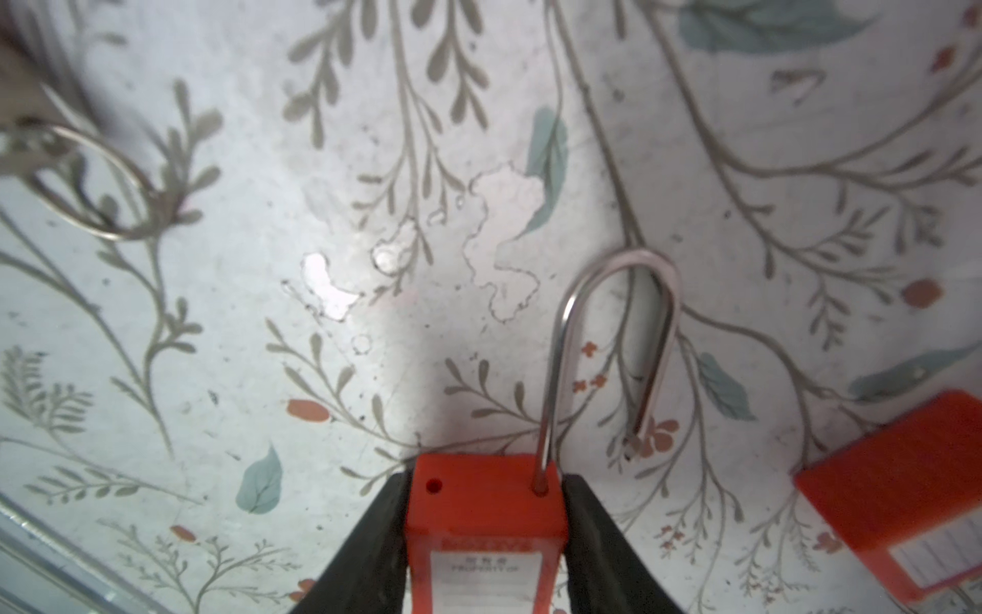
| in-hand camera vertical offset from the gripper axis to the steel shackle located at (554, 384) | up: 0.031 m |
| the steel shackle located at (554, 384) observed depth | 0.086 m |
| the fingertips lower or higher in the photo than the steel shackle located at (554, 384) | lower |
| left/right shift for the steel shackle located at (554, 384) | right: 0.018 m |
